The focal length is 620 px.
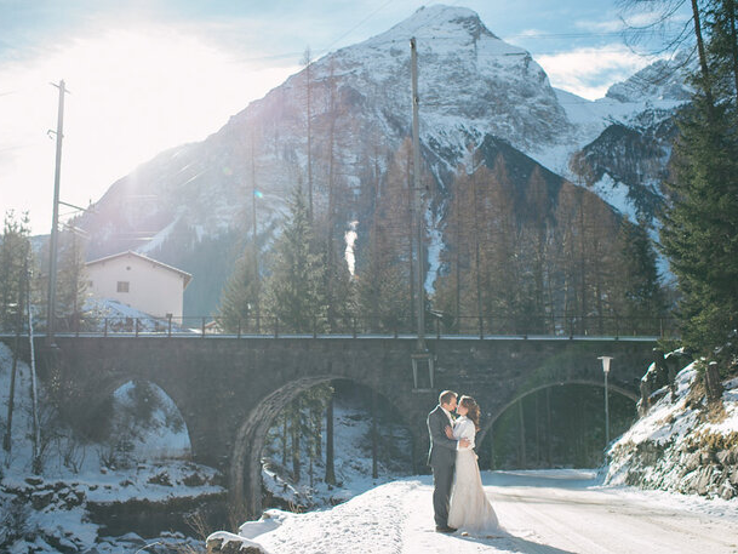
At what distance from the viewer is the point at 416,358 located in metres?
23.3

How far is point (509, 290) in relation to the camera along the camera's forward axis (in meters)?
38.6

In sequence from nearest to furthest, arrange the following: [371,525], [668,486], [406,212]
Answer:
1. [371,525]
2. [668,486]
3. [406,212]

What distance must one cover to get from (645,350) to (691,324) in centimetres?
859

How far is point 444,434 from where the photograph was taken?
7977 millimetres

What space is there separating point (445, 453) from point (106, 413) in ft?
85.8

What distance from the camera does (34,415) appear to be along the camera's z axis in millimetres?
25205

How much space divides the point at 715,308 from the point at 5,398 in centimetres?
2763

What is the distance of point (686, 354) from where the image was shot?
19.4 meters

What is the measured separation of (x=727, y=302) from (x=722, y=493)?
21.3 ft

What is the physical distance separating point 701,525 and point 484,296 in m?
32.3

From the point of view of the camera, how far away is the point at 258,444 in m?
27.3

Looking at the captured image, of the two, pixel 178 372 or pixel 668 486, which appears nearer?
pixel 668 486

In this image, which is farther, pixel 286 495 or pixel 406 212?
pixel 406 212

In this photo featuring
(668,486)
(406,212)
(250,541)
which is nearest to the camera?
(250,541)

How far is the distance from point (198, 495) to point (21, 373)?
10.2 metres

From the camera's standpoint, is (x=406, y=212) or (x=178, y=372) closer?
(x=178, y=372)

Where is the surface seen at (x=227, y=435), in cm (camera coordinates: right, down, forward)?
(-579, 648, 2522)

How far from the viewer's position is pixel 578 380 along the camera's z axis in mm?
23859

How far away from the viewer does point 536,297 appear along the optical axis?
133 feet

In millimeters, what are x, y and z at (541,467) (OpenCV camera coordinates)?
(10160, 11227, 36469)

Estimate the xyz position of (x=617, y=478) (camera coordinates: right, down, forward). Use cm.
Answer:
(598, 484, 1486)

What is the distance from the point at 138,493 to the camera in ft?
81.4
